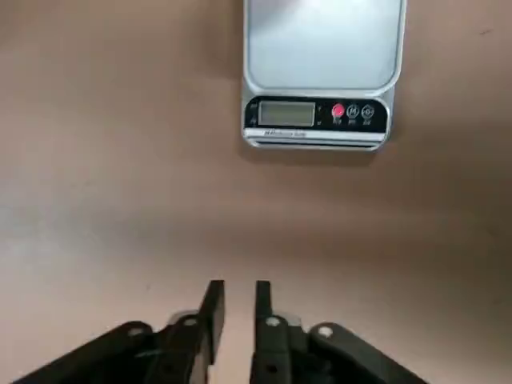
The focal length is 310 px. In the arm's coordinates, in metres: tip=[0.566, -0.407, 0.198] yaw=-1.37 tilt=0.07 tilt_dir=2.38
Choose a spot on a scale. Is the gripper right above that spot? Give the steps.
Scale: at (322, 59)
Going straight down, the gripper lands at: (263, 212)
Offset right in the image ≈ 0.057 m
Offset up in the image ≈ 0.153 m
Image right, in the arm's axes = (cos(yaw), sin(yaw)) = (cos(-1.37), sin(-1.37)) = (0.199, -0.980)
Image up, in the arm's axes = (-sin(yaw), cos(yaw)) = (0.980, 0.199)
Move = offset right · image right + offset up · image up = 0.057 · (0.199, -0.980) + 0.153 · (0.980, 0.199) = (0.161, -0.025) m
Target = tip + move = (0.566, -0.407) + (0.161, -0.025) = (0.727, -0.432) m
Length of the move = √(0.161² + (-0.025)²) = 0.163 m
Lined up (within 0.02 m)? 0.163 ≥ 0.02, so no
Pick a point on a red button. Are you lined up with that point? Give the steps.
Red button: at (338, 110)
Going straight down, the gripper lands at: (263, 212)
Offset right in the image ≈ 0.076 m
Offset up in the image ≈ 0.109 m
Image right, in the arm's axes = (cos(yaw), sin(yaw)) = (cos(-1.37), sin(-1.37)) = (0.199, -0.980)
Image up, in the arm's axes = (-sin(yaw), cos(yaw)) = (0.980, 0.199)
Move = offset right · image right + offset up · image up = 0.076 · (0.199, -0.980) + 0.109 · (0.980, 0.199) = (0.122, -0.053) m
Target = tip + move = (0.566, -0.407) + (0.122, -0.053) = (0.688, -0.460) m
Length of the move = √(0.122² + (-0.053)²) = 0.133 m
Lined up (within 0.02 m)? 0.133 ≥ 0.02, so no
